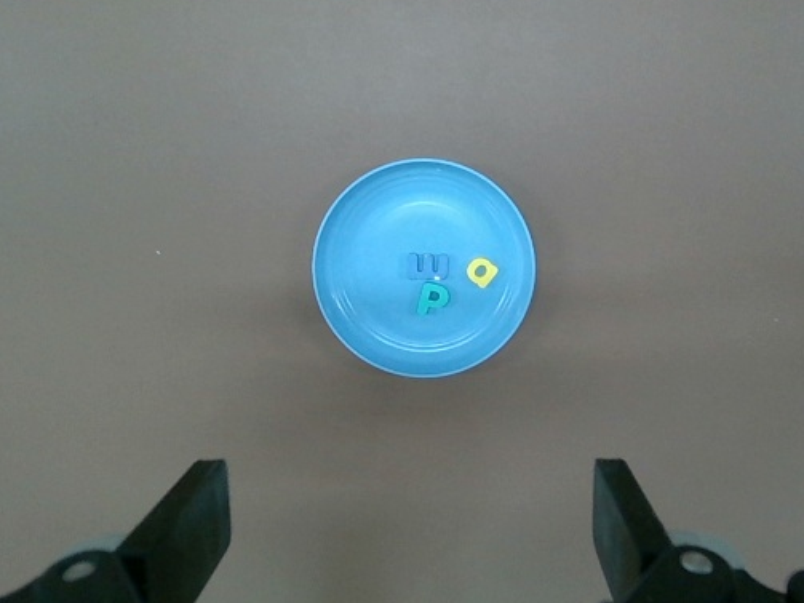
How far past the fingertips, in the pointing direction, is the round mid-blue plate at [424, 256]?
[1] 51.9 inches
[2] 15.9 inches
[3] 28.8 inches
2

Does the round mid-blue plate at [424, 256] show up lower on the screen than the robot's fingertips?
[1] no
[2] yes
1

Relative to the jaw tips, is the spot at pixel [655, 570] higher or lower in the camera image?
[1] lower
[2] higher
1

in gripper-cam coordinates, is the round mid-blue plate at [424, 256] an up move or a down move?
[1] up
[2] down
1

